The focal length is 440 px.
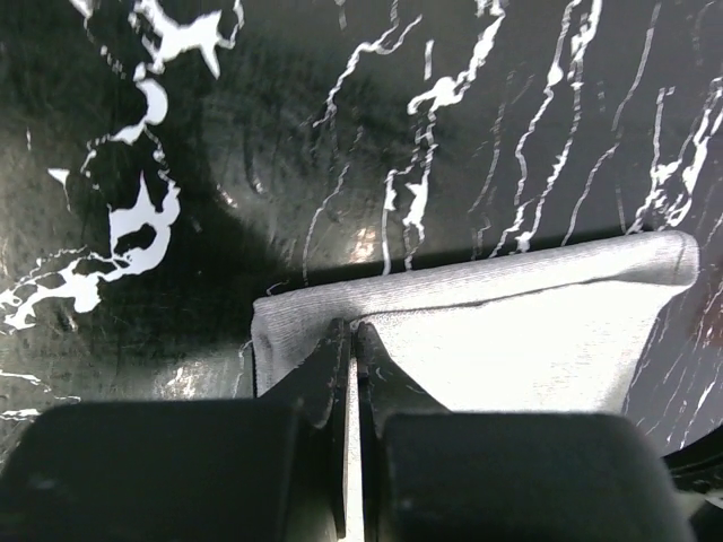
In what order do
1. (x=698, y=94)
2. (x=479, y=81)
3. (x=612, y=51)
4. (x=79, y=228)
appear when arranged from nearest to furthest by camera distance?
(x=79, y=228) < (x=479, y=81) < (x=612, y=51) < (x=698, y=94)

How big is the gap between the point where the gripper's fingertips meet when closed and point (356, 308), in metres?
0.011

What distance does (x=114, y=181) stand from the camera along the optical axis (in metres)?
0.112

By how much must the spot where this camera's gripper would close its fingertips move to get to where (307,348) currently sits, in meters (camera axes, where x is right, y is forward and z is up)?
(-0.017, 0.005, -0.006)

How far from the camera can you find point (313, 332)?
0.153m

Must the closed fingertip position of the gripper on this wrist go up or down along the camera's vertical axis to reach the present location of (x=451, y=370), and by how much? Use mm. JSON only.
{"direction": "down", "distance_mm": 23}

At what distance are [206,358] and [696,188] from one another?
29.0 centimetres

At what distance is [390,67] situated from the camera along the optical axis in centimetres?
13.9

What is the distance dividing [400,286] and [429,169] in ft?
0.143

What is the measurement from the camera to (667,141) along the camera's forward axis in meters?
0.230

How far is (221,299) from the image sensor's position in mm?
137

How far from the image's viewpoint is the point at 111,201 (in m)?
0.113

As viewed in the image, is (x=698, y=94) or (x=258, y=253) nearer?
(x=258, y=253)

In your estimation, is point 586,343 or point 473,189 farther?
point 586,343

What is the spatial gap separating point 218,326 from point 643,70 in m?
0.217

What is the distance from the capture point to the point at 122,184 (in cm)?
11.3

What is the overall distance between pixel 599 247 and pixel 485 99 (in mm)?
98

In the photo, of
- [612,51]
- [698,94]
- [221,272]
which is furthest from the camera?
[698,94]

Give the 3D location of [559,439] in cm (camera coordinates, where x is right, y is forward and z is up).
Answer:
(1.5, 3.3, -1.2)

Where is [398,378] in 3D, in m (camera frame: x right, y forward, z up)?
(0.007, 0.093, -0.022)

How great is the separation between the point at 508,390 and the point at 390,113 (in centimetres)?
15.3

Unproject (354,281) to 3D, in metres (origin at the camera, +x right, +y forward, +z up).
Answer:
(-0.003, 0.158, -0.002)

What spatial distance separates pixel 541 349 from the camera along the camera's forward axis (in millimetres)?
223

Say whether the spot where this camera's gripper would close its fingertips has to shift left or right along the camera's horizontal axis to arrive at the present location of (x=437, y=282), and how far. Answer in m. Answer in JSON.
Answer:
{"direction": "right", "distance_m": 0.031}

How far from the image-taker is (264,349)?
14.8 centimetres

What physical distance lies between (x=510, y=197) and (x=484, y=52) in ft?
0.192

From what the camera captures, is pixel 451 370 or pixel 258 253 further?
pixel 451 370
